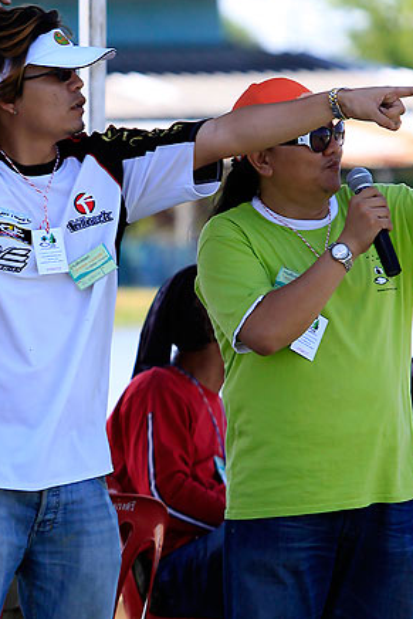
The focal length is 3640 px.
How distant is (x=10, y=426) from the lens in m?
8.10

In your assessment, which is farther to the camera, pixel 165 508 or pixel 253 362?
pixel 165 508

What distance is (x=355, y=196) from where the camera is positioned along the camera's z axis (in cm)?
824

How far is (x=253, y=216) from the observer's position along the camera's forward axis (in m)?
8.57

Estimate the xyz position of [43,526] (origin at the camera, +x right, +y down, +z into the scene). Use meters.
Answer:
(-0.37, 0.49, 8.29)

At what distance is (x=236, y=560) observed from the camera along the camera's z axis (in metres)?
8.52

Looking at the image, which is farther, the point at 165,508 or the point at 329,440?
the point at 165,508

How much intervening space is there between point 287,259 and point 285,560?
27.5 inches

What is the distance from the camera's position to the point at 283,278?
330 inches

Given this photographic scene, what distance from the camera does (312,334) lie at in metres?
8.29

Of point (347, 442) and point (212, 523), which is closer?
point (347, 442)

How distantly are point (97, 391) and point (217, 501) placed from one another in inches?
122

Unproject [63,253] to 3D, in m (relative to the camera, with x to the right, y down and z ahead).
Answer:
(-0.32, -0.13, 8.15)

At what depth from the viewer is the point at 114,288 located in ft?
27.9

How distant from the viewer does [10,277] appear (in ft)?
26.6

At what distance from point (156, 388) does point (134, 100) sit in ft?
122

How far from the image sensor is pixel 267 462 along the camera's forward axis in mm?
8410

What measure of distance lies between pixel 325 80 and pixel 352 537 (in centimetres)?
3890

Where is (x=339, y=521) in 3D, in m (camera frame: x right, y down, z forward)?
(0.31, 0.49, 8.47)

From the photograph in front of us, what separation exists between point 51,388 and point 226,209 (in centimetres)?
84

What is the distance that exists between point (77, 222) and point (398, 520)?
103 cm
